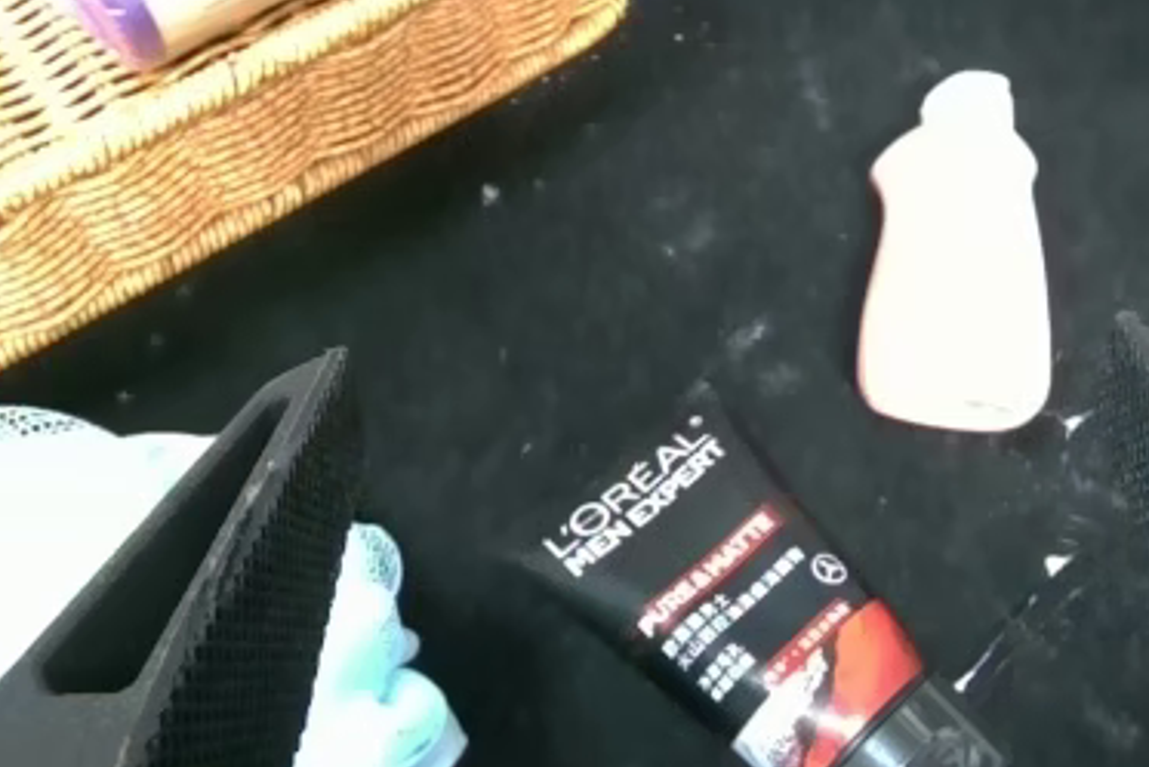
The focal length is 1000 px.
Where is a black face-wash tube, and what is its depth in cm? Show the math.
Location: (685, 559)
Endpoints: (700, 717), (857, 583)
Size in the image = sqrt((857 - 700)^2 + (717 - 583)^2) = 206 px
True size ≈ 5.0 cm
Depth = focal length * true size / size in the image = 1000 * 5.0 / 206 = 24.3 cm
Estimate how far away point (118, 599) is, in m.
0.083
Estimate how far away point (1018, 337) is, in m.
0.283
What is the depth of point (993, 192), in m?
0.299
